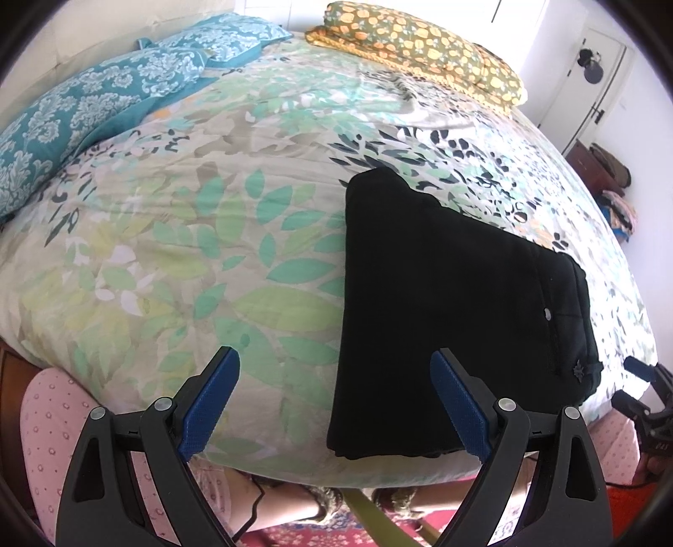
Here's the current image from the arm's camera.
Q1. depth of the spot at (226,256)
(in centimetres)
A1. approx. 21.8 centimetres

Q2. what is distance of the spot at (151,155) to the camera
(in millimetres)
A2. approx. 285 millimetres

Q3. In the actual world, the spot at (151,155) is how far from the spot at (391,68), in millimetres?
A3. approx. 962 millimetres

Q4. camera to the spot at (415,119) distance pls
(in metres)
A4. approx. 0.479 metres

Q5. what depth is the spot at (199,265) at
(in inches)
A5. approx. 8.2 inches

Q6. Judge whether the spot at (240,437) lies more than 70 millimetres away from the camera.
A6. yes

